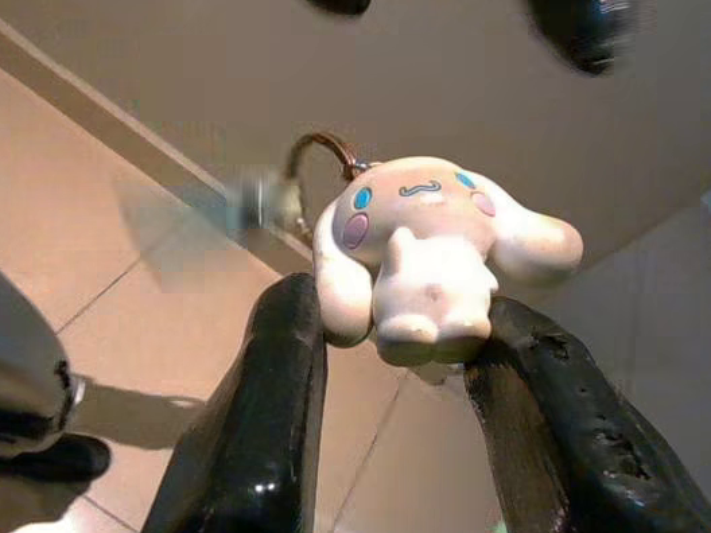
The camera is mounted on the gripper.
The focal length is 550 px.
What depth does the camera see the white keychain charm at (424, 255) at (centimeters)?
Maybe 8.8 cm.
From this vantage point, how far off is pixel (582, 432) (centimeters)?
Estimated at 6.4 cm.
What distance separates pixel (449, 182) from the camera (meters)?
0.098 m, roughly.
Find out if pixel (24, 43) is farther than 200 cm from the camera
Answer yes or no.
No.
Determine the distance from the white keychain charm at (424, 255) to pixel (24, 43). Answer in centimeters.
approx 121.5 cm
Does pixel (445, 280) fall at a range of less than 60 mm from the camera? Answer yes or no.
No.
